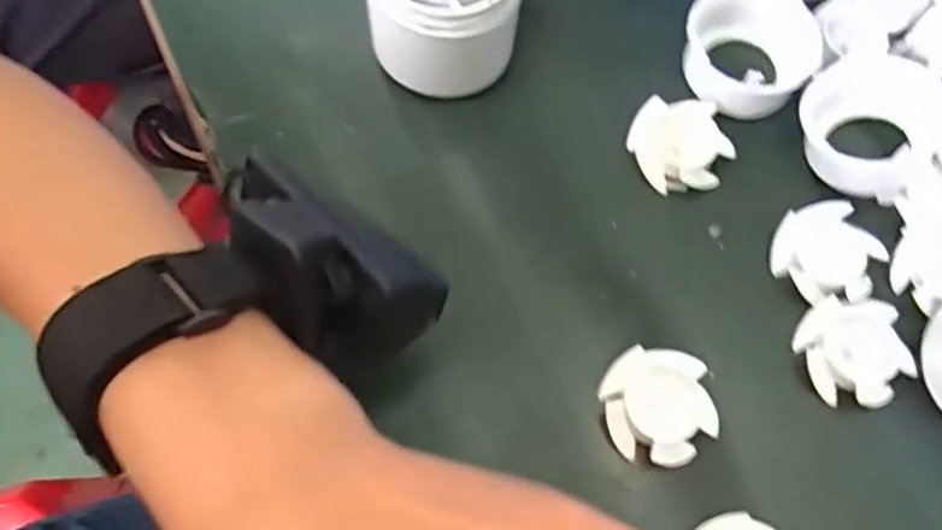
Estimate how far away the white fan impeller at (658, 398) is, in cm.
26.6
